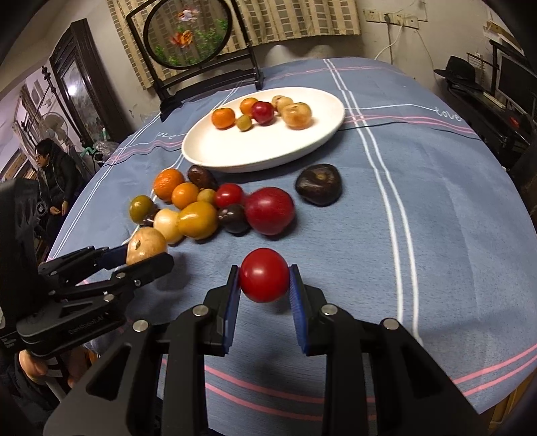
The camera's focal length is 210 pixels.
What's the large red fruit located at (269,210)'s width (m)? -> ~0.04 meters
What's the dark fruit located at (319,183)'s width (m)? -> ~0.05 meters
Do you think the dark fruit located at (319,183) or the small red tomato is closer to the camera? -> the small red tomato
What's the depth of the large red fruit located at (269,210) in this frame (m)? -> ~0.16 meters
